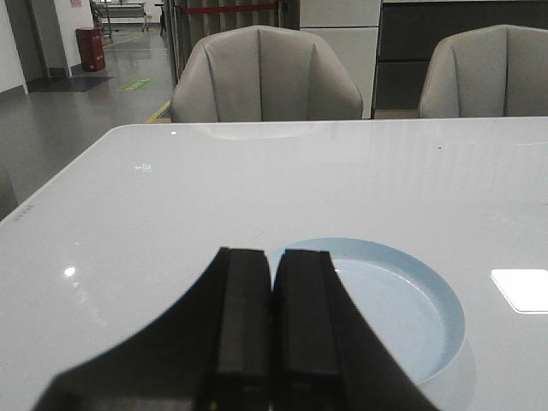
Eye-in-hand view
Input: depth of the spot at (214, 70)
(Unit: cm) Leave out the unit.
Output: 108.4
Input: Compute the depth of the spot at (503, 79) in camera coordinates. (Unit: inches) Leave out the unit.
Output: 40.8
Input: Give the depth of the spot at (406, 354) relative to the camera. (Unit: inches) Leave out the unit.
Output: 12.6
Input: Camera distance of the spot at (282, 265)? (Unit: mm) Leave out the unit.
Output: 104
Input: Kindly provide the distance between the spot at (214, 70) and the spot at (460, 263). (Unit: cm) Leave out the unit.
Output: 83.1
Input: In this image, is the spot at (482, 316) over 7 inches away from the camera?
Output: yes
